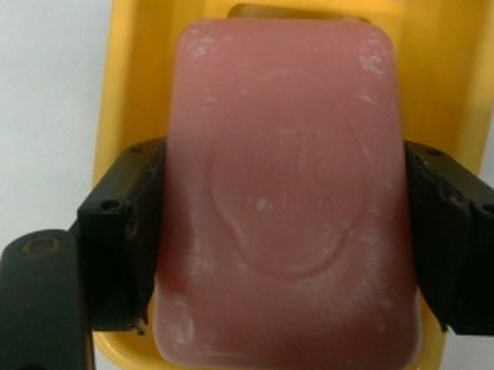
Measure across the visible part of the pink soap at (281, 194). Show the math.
Real size ≈ 4.9 cm
Endpoints: (165, 191), (406, 198)
Size in pixels = √((406 − 165)² + (198 − 191)²) = 241 px
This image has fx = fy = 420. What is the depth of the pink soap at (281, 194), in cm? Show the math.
Distance from the camera = focal length × real size ÷ size in pixels = 420 × 4.9 ÷ 241 = 8.5 cm
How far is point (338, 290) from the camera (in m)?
0.081
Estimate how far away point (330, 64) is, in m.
0.086
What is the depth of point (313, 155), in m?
0.085
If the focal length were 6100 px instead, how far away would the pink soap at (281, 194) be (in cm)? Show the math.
Distance from the camera = focal length × real size ÷ size in pixels = 6100 × 4.9 ÷ 241 = 124.0 cm
